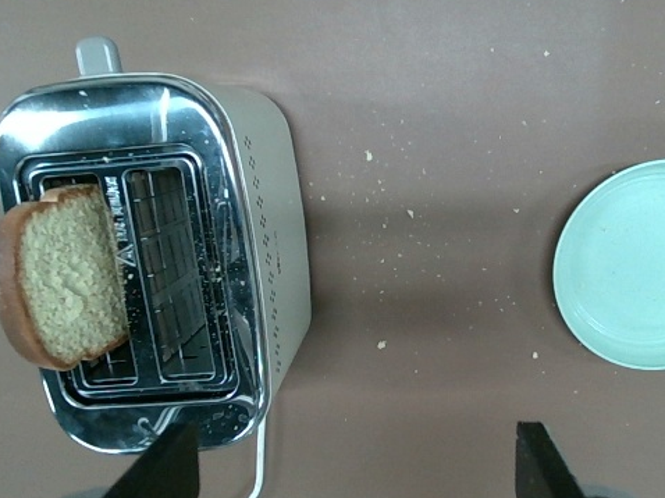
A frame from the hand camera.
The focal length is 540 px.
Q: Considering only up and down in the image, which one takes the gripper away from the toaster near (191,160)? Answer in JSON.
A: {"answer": "down"}
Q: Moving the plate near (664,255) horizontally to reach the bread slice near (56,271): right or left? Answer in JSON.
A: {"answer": "left"}
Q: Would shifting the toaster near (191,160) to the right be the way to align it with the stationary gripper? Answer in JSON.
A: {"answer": true}
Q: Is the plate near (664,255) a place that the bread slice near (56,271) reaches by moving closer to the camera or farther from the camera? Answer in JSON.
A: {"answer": "farther"}
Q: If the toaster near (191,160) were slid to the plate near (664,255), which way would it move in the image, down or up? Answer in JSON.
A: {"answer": "down"}
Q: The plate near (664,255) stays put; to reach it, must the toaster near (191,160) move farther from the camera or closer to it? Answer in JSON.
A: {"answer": "farther"}
